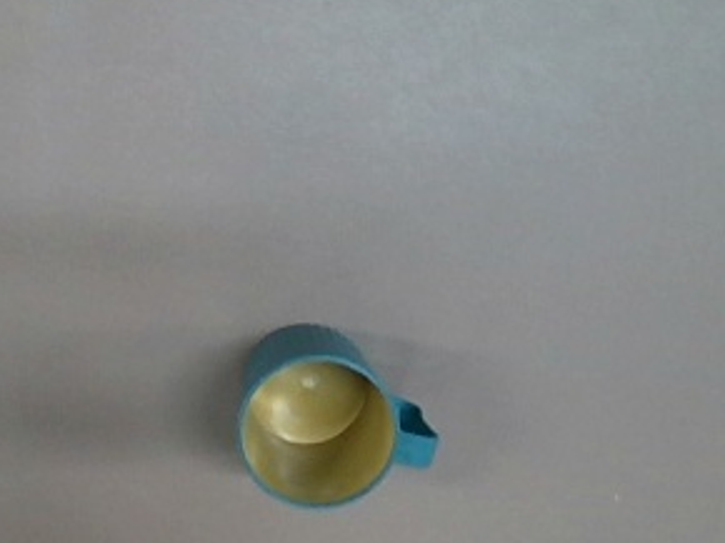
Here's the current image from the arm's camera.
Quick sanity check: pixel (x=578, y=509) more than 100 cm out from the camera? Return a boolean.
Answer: False
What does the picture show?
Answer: A blue cup with a yellowish inside and a handle on its right sits on a plain grey surface, seen from above.
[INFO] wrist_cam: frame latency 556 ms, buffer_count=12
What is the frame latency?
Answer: 556 ms
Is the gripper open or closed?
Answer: Can't tell; no gripper is visible.
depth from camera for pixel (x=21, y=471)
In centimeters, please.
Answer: 56.6
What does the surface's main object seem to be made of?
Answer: Possibly plastic or enamelled metal.
